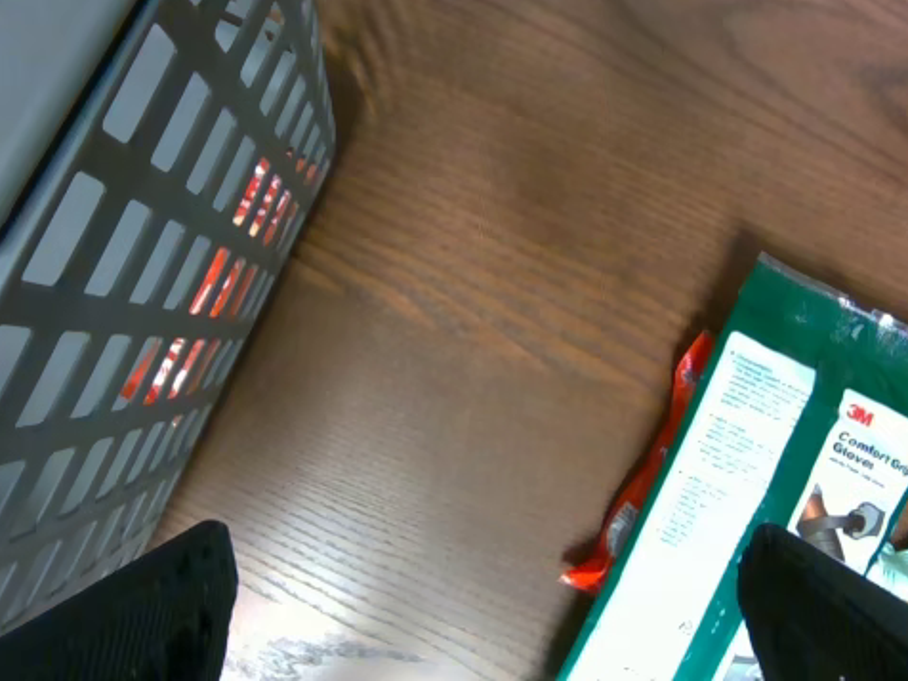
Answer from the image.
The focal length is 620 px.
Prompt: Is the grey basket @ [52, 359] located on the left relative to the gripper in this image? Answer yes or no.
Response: yes

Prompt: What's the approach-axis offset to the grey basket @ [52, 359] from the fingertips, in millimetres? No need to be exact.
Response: The axial distance from the jaws to the grey basket @ [52, 359] is 63 mm.

